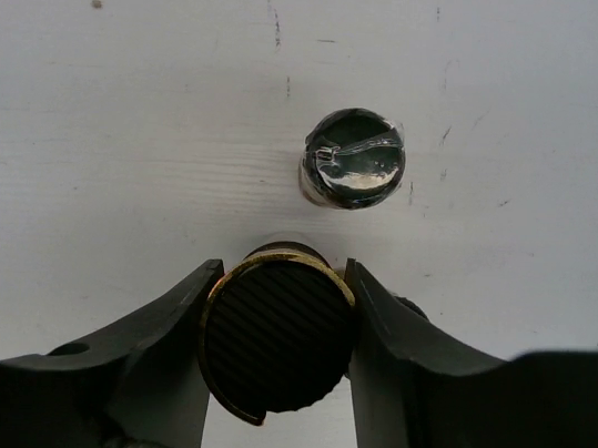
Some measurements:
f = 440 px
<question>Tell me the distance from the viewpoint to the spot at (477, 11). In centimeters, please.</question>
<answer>roughly 28.2cm</answer>
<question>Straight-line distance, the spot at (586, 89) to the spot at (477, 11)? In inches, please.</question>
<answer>roughly 3.6in</answer>
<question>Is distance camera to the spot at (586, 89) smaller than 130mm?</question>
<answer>no</answer>
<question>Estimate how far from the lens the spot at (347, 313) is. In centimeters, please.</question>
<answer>roughly 10.7cm</answer>
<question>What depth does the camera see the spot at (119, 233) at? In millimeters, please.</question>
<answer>roughly 272mm</answer>
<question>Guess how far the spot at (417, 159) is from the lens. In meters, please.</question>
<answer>roughly 0.283m</answer>
